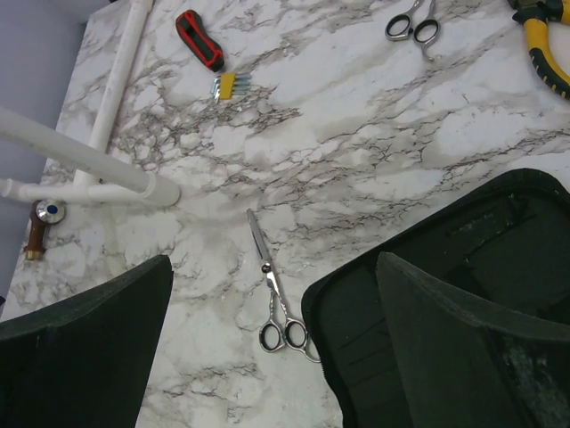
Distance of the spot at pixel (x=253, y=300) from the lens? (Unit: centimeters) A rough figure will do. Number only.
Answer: 35
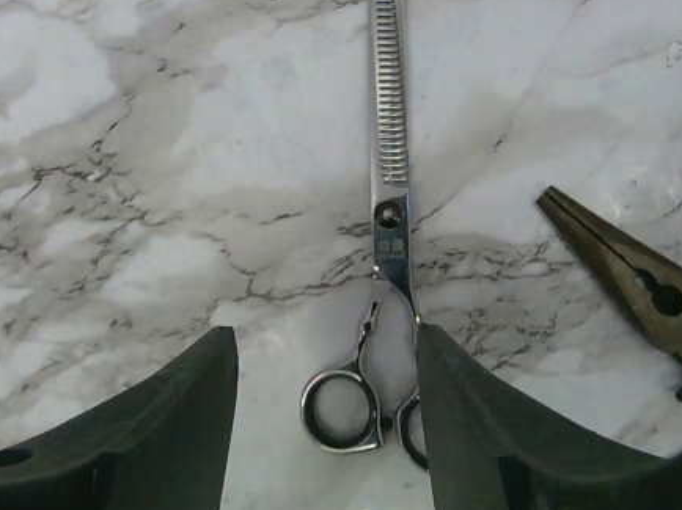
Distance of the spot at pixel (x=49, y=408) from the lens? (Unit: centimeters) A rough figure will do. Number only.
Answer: 22
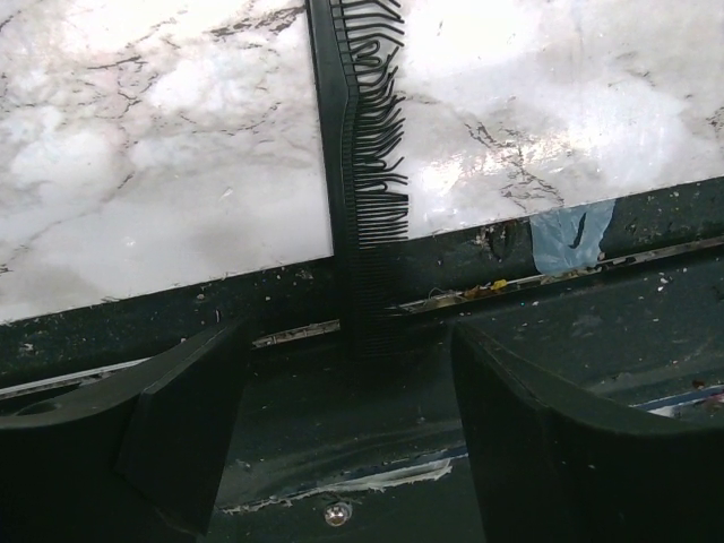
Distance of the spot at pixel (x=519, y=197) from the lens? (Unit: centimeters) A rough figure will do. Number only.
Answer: 14
